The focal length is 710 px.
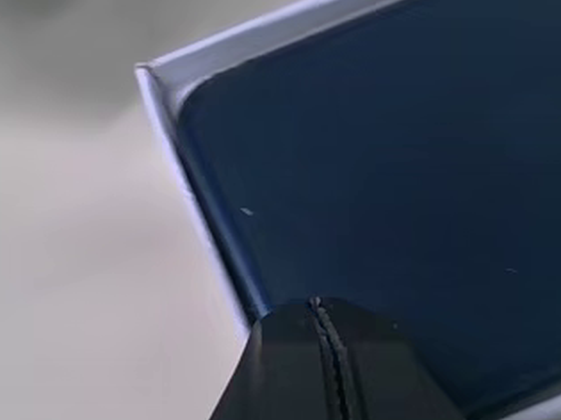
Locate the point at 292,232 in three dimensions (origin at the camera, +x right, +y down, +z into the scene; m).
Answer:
(0.002, 0.004, 0.110)

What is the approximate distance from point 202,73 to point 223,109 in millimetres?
16

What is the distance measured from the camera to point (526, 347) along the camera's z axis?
96 mm

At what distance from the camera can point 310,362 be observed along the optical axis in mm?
73

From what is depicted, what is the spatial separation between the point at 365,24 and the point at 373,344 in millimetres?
76

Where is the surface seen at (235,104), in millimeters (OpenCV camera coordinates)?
(-8, -19, 127)

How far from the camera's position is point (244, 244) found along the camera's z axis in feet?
0.36

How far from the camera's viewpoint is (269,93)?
0.418 ft

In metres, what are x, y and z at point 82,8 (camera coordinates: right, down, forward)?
(-0.050, -0.051, 0.181)

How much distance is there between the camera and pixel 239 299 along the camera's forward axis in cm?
10.8

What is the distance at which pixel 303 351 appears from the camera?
75 millimetres

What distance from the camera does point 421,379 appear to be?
0.07 metres

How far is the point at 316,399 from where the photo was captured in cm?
6.8

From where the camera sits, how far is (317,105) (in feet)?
0.41
